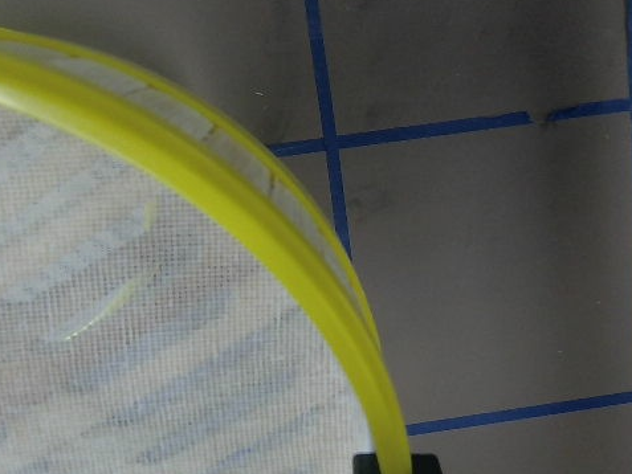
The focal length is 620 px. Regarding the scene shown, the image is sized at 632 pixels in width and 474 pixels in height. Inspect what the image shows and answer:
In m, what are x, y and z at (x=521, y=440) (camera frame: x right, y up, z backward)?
(0.171, -0.169, -0.498)

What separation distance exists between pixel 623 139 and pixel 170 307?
424 mm

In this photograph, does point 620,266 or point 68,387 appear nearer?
point 68,387

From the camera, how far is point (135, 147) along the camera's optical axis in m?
0.107

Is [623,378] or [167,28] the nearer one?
[167,28]

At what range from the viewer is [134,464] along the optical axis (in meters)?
0.167

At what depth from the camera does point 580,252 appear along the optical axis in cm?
47.7

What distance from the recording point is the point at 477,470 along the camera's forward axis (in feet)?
1.645

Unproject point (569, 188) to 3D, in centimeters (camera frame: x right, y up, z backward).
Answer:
(19.6, 3.8, -47.1)

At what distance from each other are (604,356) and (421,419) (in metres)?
0.158

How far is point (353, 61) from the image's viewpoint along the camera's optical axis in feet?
1.504

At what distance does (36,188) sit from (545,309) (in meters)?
0.425

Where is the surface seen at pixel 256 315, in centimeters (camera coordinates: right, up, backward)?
(-1.5, -2.0, -15.3)

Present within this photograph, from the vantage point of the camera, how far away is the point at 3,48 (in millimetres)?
113

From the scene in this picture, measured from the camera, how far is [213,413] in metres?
0.163

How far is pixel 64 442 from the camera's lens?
6.52 inches

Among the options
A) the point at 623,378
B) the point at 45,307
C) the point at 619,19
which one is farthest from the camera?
the point at 623,378

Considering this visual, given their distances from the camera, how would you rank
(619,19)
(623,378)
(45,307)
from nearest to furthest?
(45,307) < (619,19) < (623,378)

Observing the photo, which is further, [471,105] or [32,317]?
[471,105]

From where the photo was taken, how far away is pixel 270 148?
46.6 centimetres

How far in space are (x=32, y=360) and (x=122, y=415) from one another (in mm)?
26

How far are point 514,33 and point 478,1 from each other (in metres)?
0.035

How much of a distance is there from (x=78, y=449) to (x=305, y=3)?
369 mm
